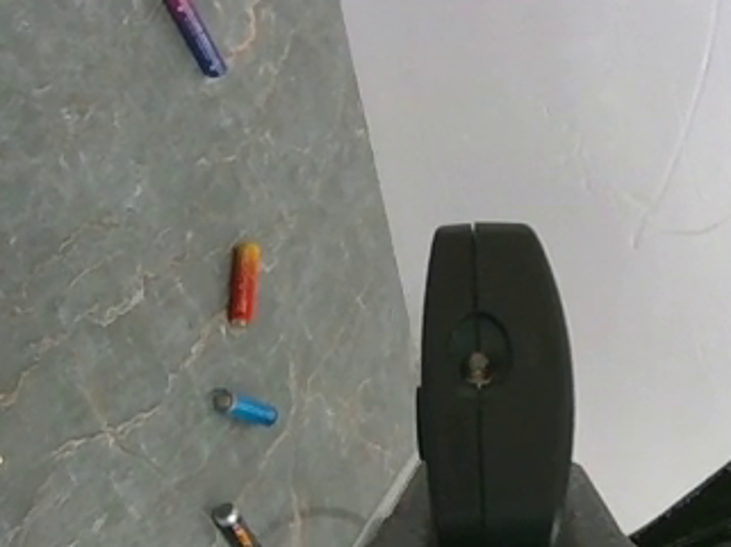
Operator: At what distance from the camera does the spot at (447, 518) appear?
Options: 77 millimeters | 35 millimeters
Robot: 77 millimeters
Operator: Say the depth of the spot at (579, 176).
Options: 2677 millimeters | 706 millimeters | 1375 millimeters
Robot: 706 millimeters
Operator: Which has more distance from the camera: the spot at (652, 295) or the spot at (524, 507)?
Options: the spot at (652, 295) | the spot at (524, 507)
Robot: the spot at (652, 295)
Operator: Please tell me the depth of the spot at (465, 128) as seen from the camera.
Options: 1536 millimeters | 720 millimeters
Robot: 720 millimeters
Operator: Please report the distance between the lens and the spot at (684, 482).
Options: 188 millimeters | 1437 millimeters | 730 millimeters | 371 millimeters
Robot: 730 millimeters
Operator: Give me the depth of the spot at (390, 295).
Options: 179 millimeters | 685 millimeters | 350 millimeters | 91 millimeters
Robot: 685 millimeters
